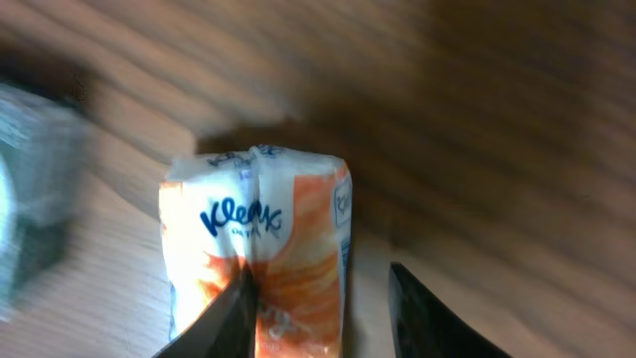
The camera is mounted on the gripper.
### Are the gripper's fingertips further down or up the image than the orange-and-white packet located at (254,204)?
Down.

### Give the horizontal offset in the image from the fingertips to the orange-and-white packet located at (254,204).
1.5 cm left.

